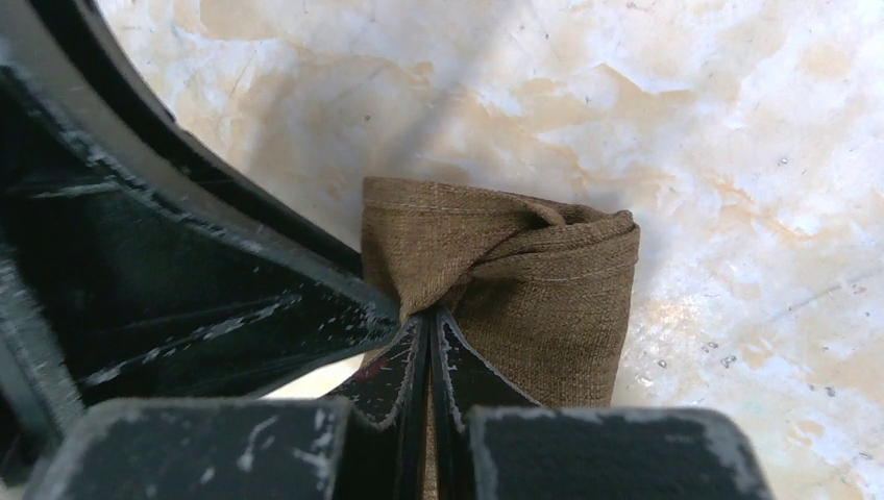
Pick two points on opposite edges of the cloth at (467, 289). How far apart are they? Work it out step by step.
True span ≈ 8.2 cm
Endpoints: (363, 274), (627, 314)
Span in pixels = √((627 - 363)² + (314 - 274)²) = 267 px
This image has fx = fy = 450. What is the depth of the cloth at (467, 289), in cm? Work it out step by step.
Depth = focal length × true span / span in pixels = 450 × 8.2 / 267 = 13.8 cm
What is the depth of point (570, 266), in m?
0.130
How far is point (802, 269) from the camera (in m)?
0.130
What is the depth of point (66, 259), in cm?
8.5
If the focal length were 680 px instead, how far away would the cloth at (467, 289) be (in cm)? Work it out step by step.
Depth = focal length × true span / span in pixels = 680 × 8.2 / 267 = 20.9 cm
